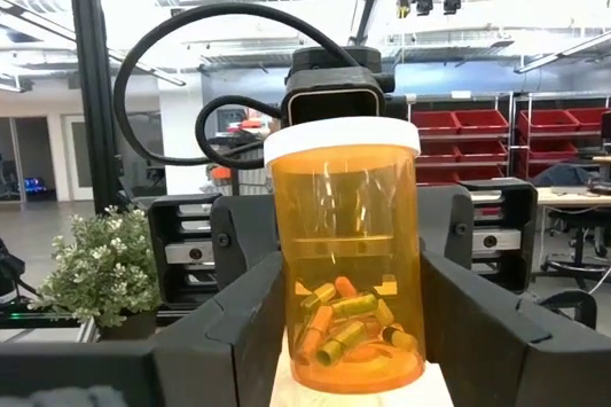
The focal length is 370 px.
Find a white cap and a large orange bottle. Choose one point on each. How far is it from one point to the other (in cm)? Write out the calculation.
White cap: at (365, 130), depth ~ 8.9 cm
Large orange bottle: at (339, 159), depth ~ 8.9 cm
Difference across the image ~ 0.9 cm
Depth difference = 8.9 - 8.9 = 0.0 cm
Straight-line distance = sqrt(difference across the image**2 + depth difference**2) = sqrt(0.9**2 + 0.0**2) = 0.9 cm
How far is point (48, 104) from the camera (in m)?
4.715
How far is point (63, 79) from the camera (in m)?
4.708
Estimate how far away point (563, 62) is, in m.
4.787
